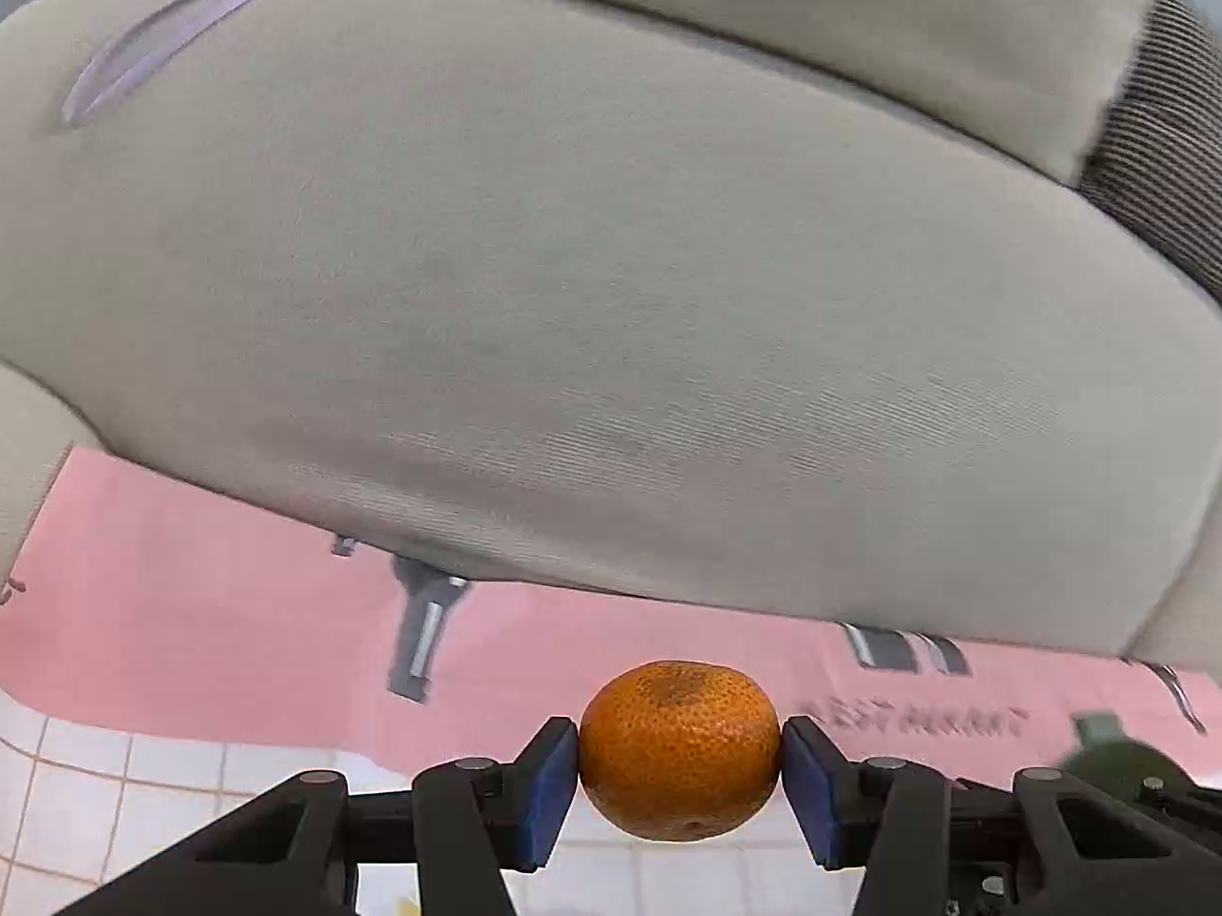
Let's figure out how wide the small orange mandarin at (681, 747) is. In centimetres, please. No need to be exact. Approx. 4 cm
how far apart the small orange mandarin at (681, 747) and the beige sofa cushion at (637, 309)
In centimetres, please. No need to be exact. Approx. 24 cm
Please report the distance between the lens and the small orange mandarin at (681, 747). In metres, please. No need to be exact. Approx. 0.12 m
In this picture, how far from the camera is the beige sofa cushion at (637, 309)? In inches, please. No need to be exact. Approx. 12 in
